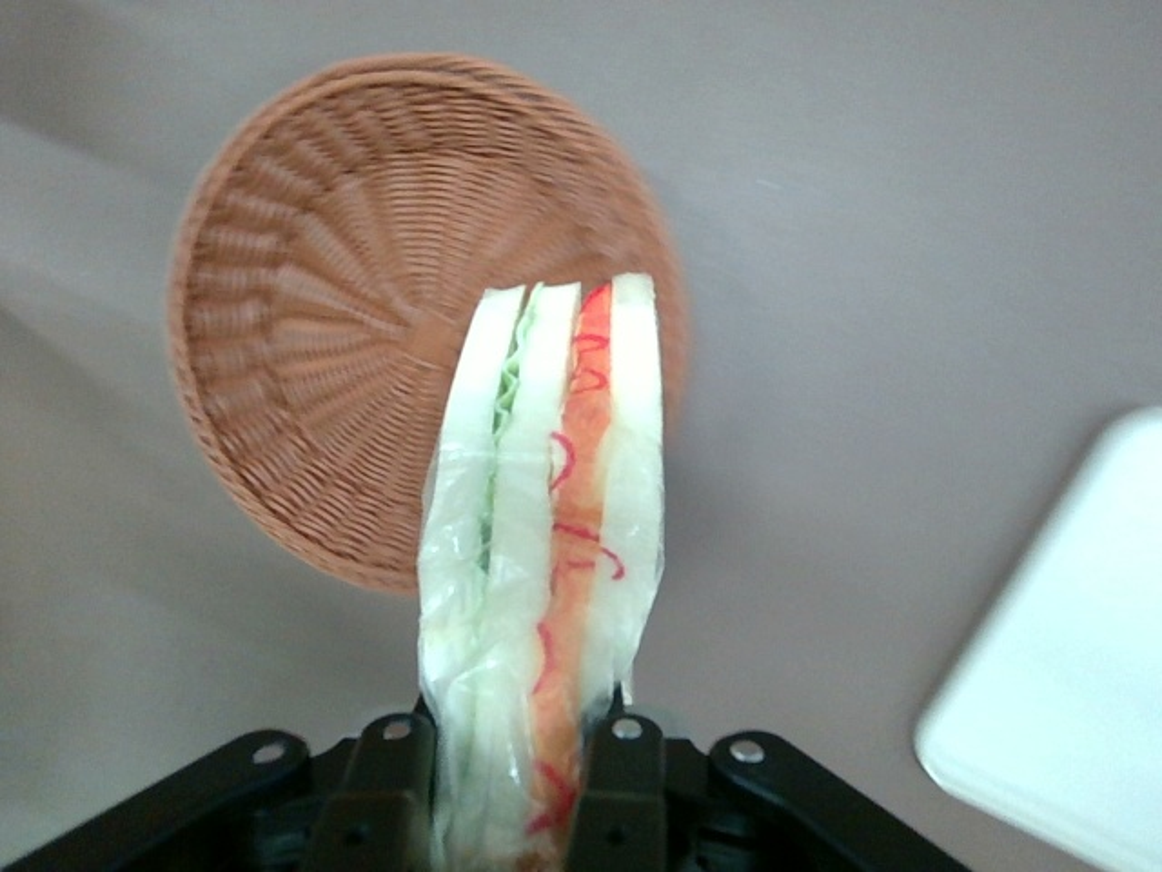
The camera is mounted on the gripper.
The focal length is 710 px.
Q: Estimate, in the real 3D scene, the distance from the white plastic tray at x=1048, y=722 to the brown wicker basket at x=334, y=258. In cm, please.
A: 52.7cm
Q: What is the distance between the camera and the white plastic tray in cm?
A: 43.8cm
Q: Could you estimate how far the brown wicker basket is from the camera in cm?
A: 42.6cm
